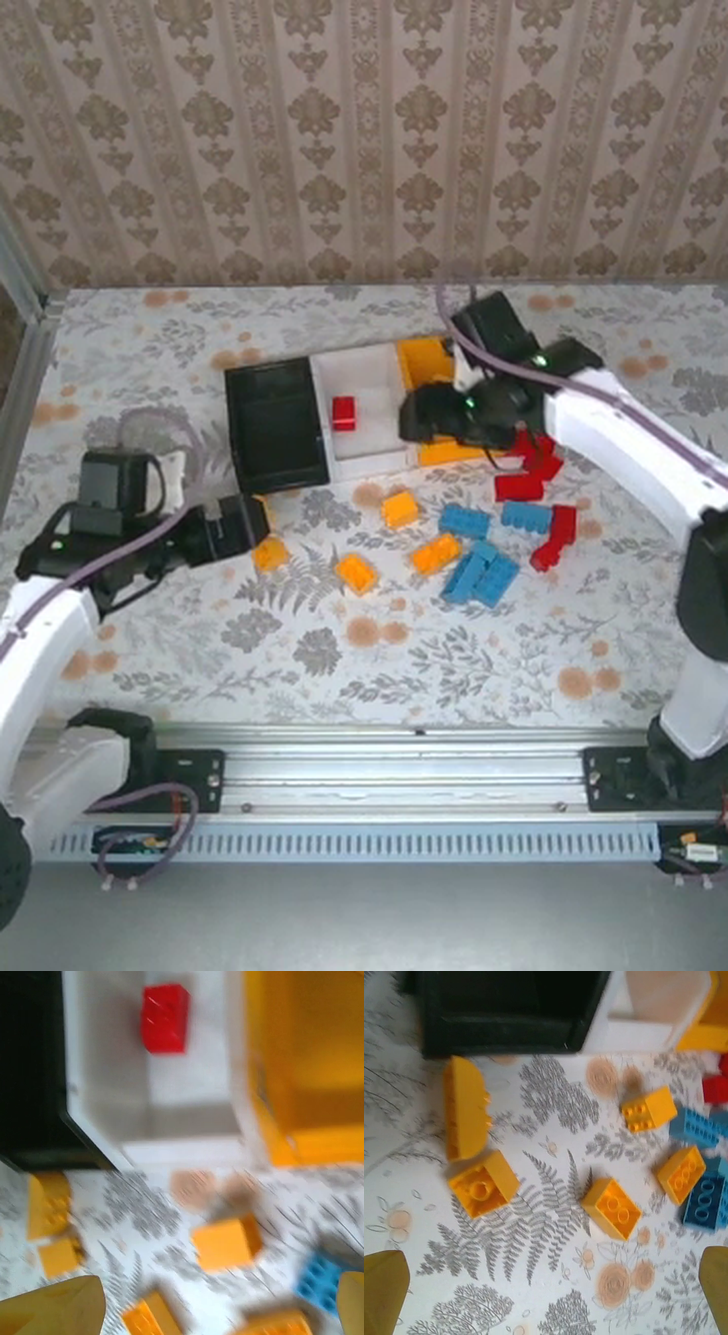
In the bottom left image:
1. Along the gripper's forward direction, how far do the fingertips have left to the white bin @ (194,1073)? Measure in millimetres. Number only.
194
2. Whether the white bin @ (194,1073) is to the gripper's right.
no
